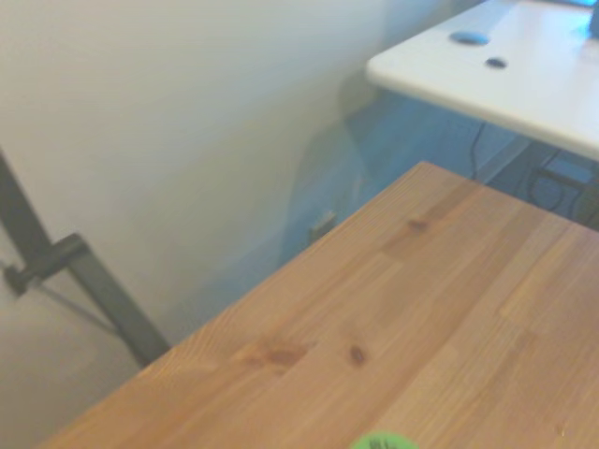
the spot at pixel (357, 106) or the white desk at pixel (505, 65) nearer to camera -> The white desk at pixel (505, 65)
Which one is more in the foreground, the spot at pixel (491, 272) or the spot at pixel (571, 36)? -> The spot at pixel (491, 272)
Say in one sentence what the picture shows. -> The picture shows a wooden tabletop next to a pale wall, with a white table behind it and a dark metal bar on the left.
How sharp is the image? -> Somewhat blurry and soft
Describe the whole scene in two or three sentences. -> A wooden tabletop with visible knots fills the lower right of the view, with part of a round green object at the bottom edge. Behind it, a white table with rounded corners stands at the upper right, with cables hanging beneath it. A plain pale wall runs along the back, and a dark metal bar with a clamp-like fitting slants across the left side.
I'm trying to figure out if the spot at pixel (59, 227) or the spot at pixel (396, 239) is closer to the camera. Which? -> The spot at pixel (396, 239)
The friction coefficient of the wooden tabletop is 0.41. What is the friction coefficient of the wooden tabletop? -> The wooden tabletop's friction coefficient is 0.41.
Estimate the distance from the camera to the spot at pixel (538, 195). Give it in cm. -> 193.1 cm
